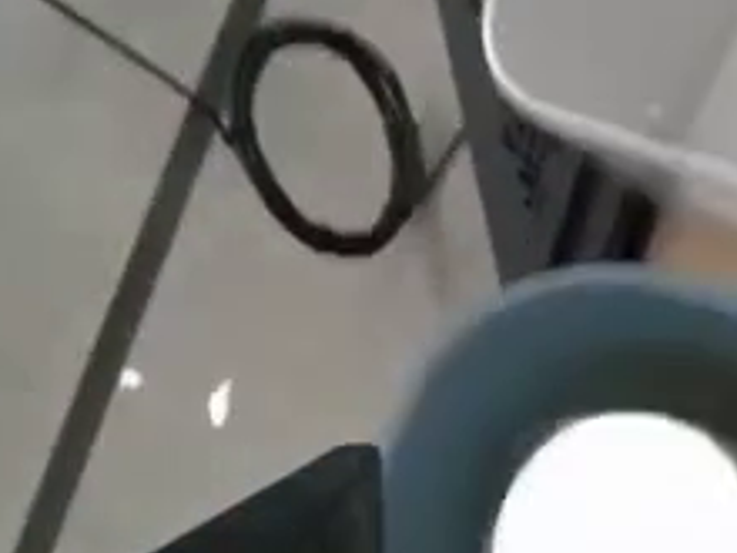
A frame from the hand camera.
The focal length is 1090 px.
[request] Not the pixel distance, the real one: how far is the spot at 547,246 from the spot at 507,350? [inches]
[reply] 2.7 inches
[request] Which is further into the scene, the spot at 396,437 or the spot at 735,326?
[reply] the spot at 396,437
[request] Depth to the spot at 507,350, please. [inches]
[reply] 6.8 inches
